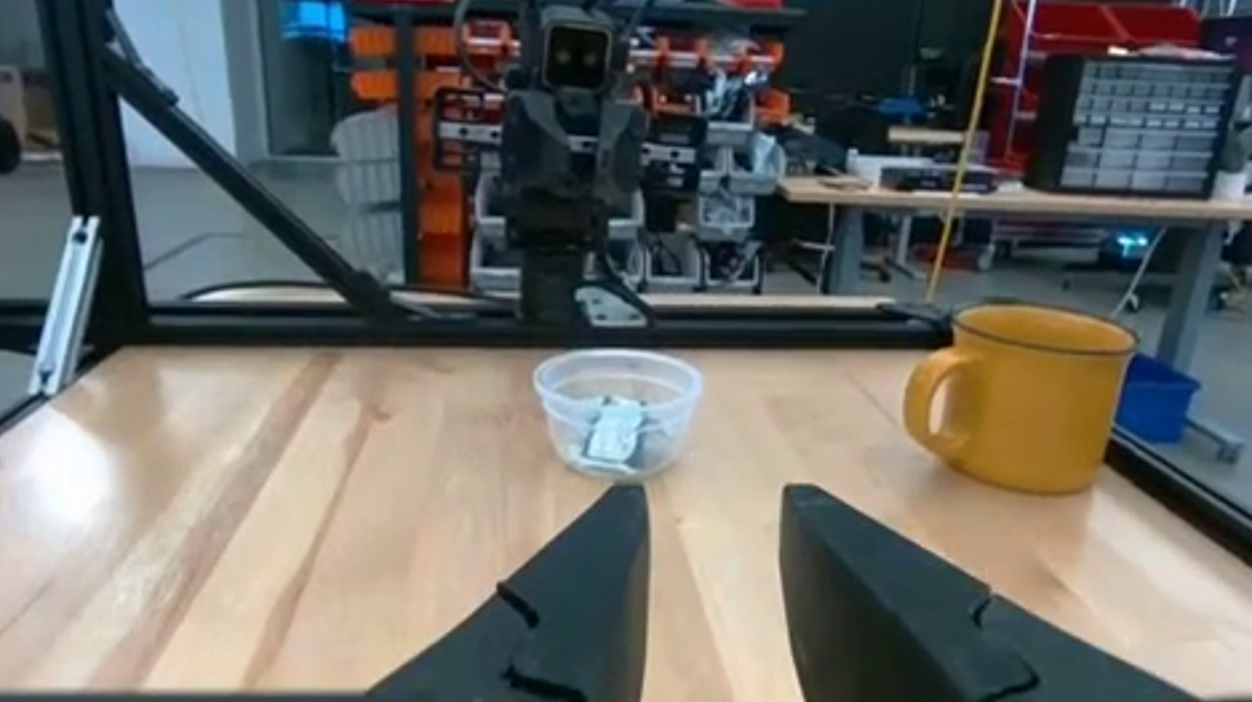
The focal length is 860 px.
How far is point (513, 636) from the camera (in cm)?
6.6
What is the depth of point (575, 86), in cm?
58.9
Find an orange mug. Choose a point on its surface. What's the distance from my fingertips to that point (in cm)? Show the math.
Where the fingertips would meet: pixel (710, 516), depth ≈ 10.9 cm
Orange mug: pixel (1029, 375), depth ≈ 50.0 cm
Forward = object depth - fingertip depth = 50.0 - 10.9 = 39.1 cm
Right of the fingertips ≈ 22.4 cm
Down from the fingertips ≈ -1.5 cm
Distance = √(forward² + right² + down²) = √(39.1² + 22.4² + (-1.5)²) = 45.1 cm
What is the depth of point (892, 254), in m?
4.368
